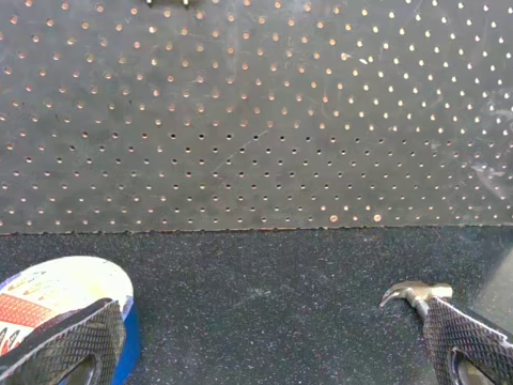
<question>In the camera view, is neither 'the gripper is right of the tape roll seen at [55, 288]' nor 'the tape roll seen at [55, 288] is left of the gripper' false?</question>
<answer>yes</answer>
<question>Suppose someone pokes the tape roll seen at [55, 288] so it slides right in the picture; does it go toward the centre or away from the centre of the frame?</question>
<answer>toward the centre</answer>
